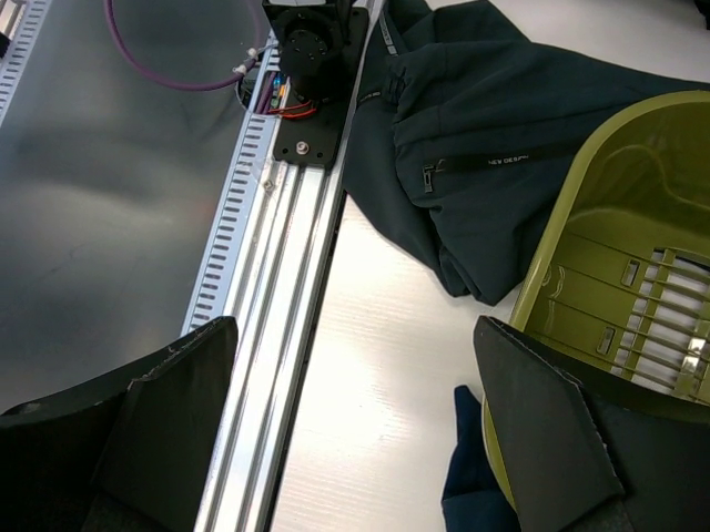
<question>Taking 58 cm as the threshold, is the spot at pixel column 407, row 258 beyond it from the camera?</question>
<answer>no</answer>
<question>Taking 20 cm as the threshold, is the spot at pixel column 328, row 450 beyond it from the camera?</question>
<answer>yes</answer>
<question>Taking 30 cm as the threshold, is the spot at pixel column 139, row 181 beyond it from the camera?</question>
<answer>yes</answer>
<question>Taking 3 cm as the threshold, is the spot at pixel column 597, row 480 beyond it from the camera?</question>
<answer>yes</answer>
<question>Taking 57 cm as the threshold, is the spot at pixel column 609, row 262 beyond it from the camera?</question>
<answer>no</answer>
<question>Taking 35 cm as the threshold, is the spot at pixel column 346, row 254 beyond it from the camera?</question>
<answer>yes</answer>
